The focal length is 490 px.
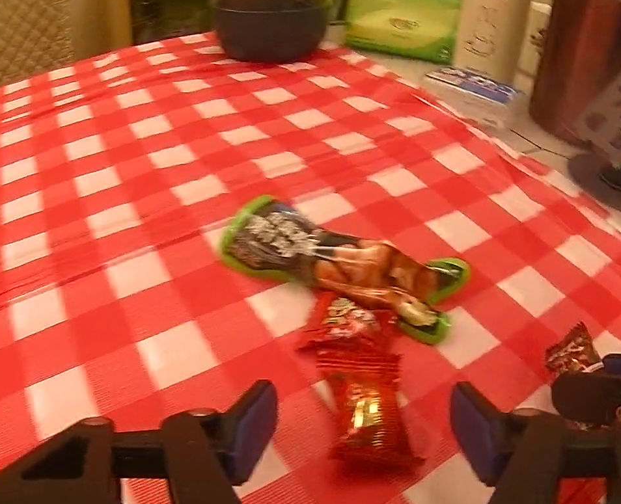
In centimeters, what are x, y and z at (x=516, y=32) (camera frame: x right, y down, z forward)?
(19.2, -21.5, 40.3)

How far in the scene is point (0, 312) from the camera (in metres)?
0.210

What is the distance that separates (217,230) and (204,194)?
3.8 cm

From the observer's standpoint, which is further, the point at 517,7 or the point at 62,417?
the point at 517,7

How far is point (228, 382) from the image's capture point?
0.189 m

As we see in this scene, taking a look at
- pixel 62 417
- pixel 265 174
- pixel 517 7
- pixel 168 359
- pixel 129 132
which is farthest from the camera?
pixel 517 7

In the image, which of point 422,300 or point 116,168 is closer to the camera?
point 422,300

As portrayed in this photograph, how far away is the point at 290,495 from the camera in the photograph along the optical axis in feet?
0.503

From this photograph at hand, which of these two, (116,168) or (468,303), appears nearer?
(468,303)

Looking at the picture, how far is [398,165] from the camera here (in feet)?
1.041

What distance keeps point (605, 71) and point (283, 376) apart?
357mm

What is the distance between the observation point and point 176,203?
27.9 centimetres

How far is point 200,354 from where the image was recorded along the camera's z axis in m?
0.199

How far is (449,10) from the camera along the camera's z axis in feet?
1.583

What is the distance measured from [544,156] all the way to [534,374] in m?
0.227

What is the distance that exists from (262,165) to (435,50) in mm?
306

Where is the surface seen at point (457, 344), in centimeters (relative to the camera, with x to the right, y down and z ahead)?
(6.5, 4.1, 20.5)

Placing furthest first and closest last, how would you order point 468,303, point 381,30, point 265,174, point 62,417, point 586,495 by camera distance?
point 381,30 → point 265,174 → point 468,303 → point 62,417 → point 586,495

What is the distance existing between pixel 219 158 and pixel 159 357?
163 mm

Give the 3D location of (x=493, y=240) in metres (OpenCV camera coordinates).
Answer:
(0.104, -0.007, 0.263)

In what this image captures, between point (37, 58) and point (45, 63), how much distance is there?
2.3 centimetres

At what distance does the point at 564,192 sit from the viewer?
11.71 inches

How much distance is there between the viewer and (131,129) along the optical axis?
0.357 metres
